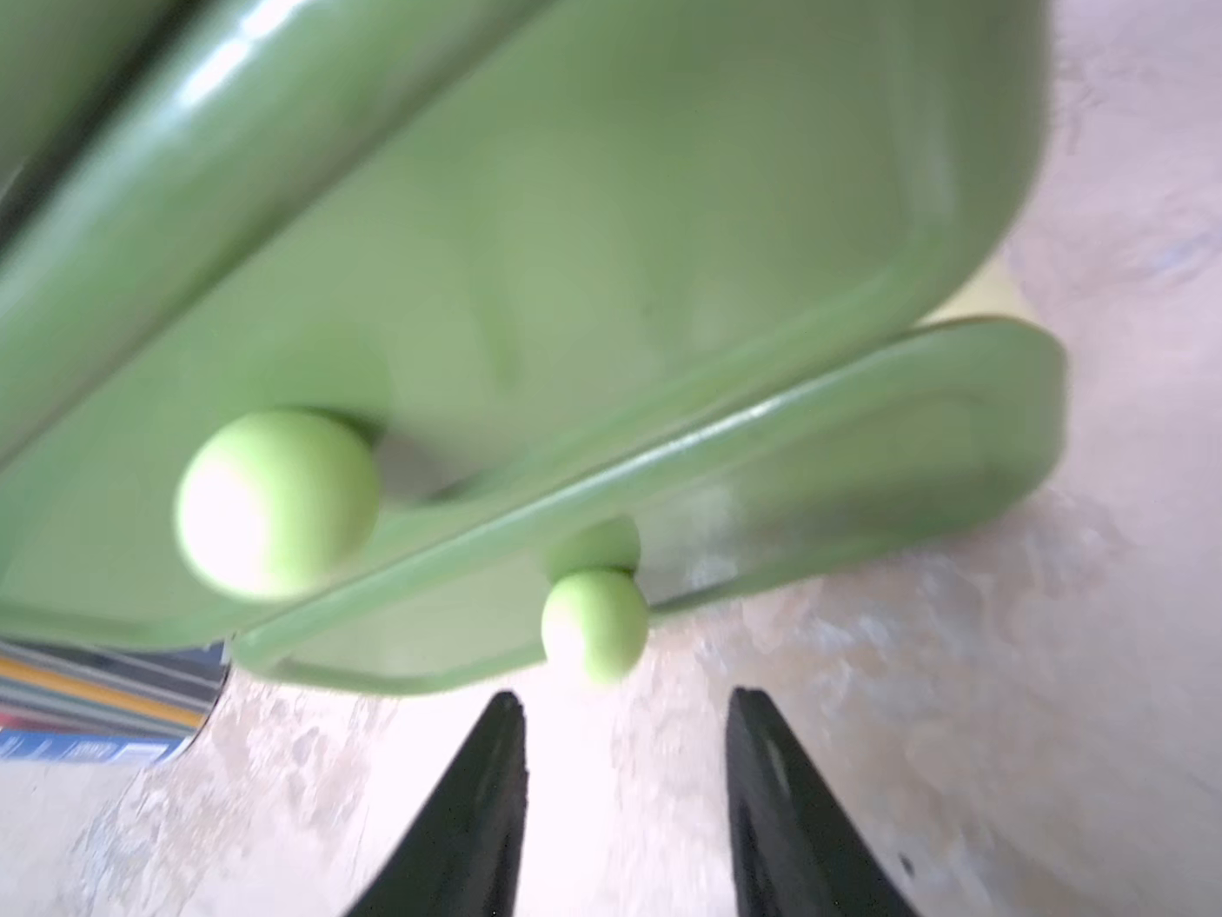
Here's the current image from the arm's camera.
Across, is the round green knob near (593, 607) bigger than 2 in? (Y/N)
N.

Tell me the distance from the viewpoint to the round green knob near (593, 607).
It's roughly 5.1 in from the lens.

